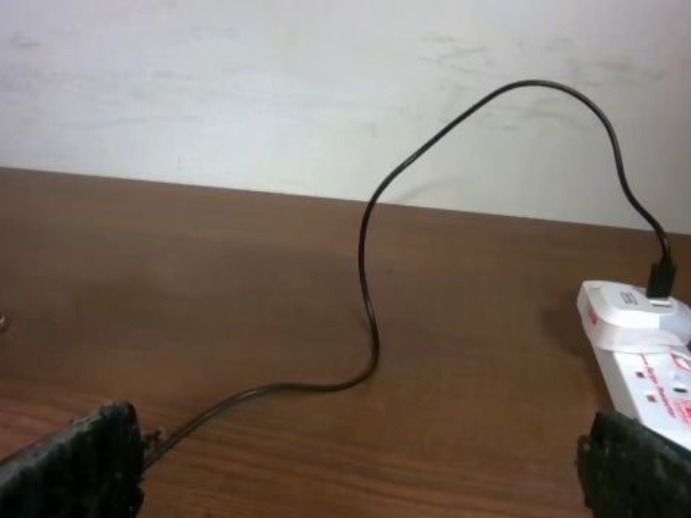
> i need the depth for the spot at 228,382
The camera is 34.1 cm from the spot at 228,382.
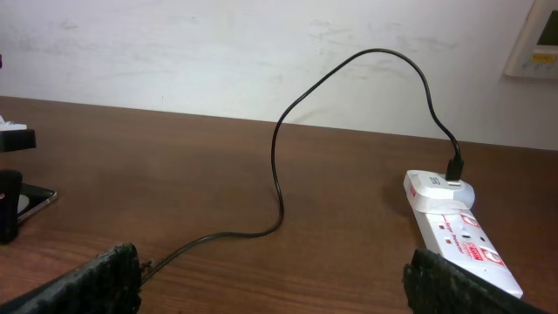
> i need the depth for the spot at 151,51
The camera is 59.5 cm from the spot at 151,51.
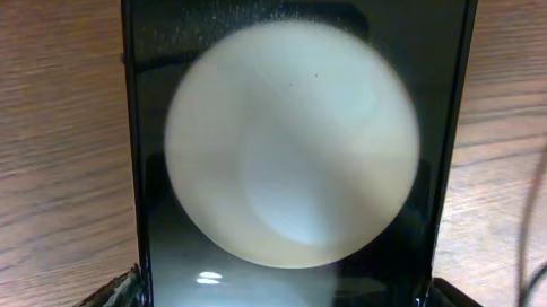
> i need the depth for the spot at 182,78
The camera is 7.6 cm from the spot at 182,78.
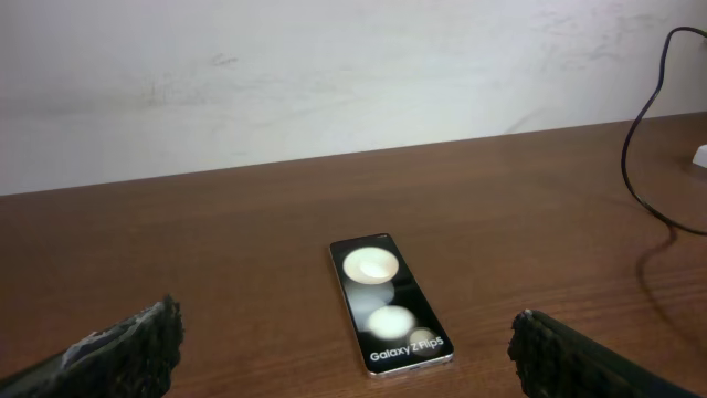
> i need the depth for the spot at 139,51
The camera is 50.0 cm from the spot at 139,51.
